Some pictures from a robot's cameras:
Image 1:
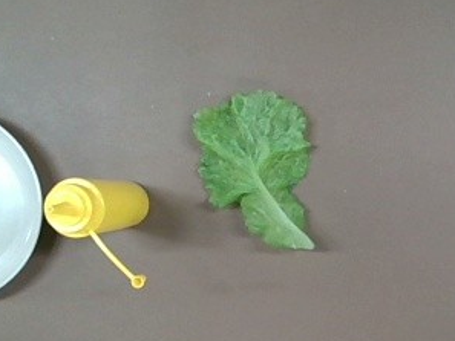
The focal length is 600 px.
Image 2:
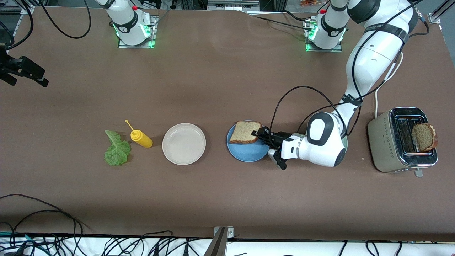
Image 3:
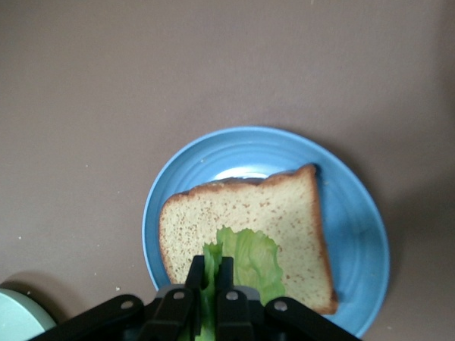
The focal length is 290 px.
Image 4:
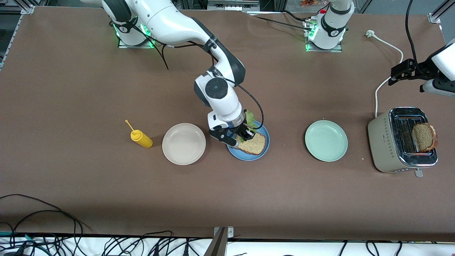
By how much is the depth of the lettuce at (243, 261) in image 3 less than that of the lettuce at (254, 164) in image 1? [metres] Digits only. 0.400
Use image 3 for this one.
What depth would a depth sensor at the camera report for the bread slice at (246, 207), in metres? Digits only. 0.230
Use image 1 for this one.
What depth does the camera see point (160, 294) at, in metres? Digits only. 0.619
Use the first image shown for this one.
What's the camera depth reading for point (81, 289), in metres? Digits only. 0.632
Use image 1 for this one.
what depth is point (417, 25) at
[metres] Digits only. 0.584
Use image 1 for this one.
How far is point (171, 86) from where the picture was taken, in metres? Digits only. 0.620
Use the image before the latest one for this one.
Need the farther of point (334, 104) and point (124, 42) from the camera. point (124, 42)
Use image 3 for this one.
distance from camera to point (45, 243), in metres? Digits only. 0.359
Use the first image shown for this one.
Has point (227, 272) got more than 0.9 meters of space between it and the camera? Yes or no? no
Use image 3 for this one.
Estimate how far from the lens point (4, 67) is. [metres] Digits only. 0.339
